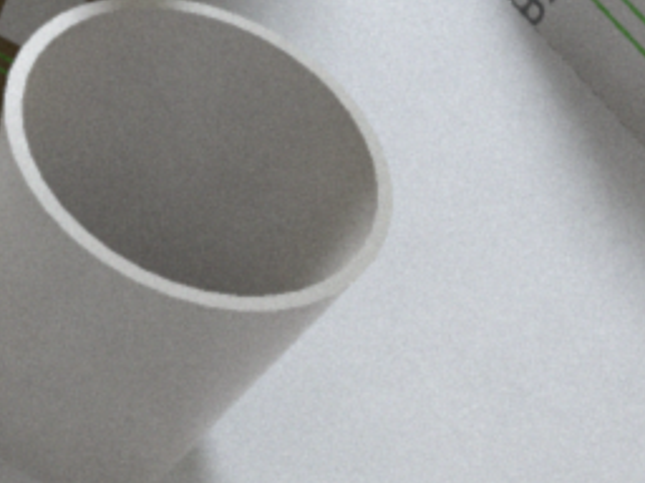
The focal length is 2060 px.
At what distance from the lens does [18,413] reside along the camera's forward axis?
39.2 centimetres

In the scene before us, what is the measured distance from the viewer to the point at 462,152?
516 millimetres

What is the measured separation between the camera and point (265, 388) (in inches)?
17.47

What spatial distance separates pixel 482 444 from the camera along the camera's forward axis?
45.7 cm
